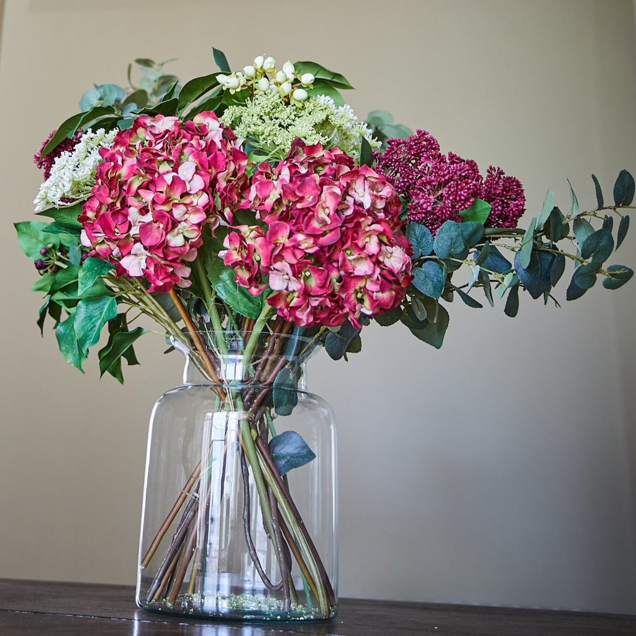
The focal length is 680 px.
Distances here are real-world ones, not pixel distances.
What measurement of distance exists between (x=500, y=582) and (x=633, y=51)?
45.8 inches

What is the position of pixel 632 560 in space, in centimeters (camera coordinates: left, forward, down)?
(-59, 127, 46)

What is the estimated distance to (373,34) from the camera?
1631 mm

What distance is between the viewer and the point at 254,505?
0.66 metres

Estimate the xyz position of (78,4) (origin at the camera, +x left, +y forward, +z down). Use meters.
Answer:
(0.61, 1.73, -0.80)

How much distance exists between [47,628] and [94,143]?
46cm

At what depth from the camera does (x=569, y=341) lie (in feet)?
4.57

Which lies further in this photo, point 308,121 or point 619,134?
point 619,134

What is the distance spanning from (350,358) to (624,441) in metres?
0.57

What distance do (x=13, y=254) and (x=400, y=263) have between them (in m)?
1.25

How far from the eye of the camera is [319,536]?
69cm

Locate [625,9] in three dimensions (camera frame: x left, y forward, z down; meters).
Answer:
(-0.69, 1.52, -0.69)

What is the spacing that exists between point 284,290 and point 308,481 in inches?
8.9

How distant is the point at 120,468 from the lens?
55.9 inches

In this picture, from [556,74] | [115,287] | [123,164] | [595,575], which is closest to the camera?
[123,164]

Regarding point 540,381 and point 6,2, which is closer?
point 540,381

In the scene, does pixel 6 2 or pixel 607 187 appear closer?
pixel 607 187

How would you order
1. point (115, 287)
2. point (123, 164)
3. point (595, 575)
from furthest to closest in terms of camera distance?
point (595, 575) > point (115, 287) > point (123, 164)

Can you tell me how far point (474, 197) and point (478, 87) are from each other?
3.35 ft

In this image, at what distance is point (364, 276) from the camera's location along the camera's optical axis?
0.58 meters

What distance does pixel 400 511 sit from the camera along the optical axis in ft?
4.46

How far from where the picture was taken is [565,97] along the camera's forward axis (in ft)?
4.99

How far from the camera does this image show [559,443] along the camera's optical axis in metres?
1.35
